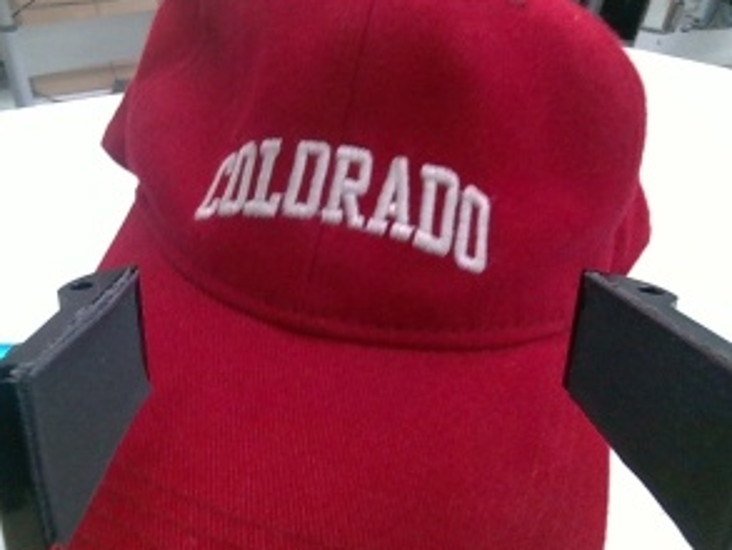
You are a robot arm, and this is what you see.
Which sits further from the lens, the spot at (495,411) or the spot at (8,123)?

the spot at (8,123)

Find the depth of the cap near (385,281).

12.5 cm

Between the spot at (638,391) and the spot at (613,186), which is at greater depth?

the spot at (613,186)

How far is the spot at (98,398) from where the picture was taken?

7.8 cm

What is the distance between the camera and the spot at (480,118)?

12.8 cm

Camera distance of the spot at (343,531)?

9.9 cm

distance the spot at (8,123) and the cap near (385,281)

34.9 cm

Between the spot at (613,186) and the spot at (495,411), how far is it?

6.6 cm

